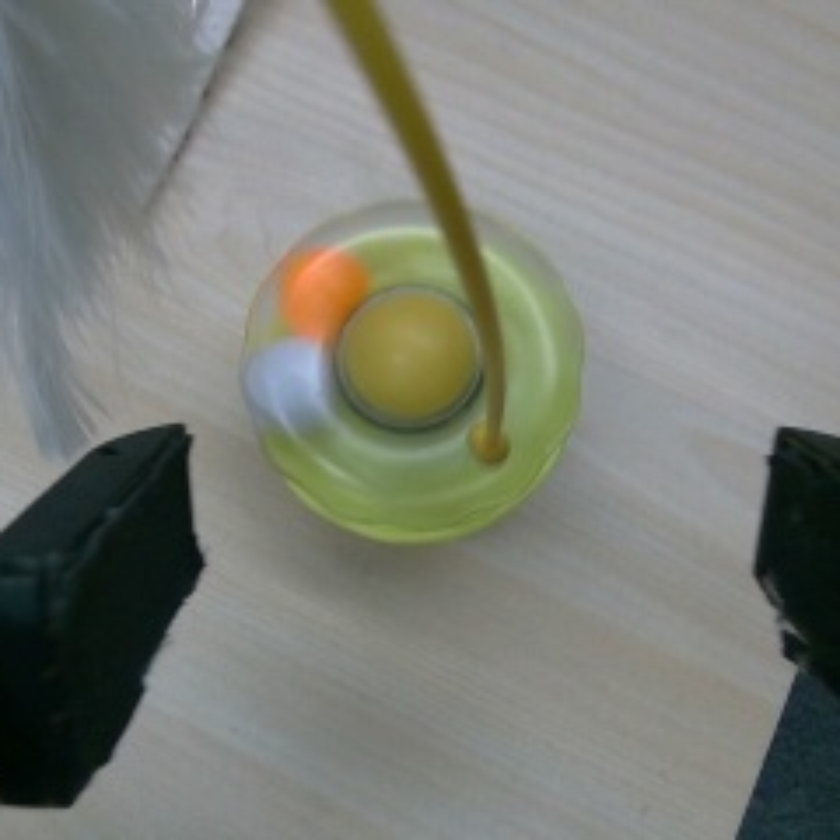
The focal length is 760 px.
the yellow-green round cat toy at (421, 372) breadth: 3.3 inches
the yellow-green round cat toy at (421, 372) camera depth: 7.0 inches
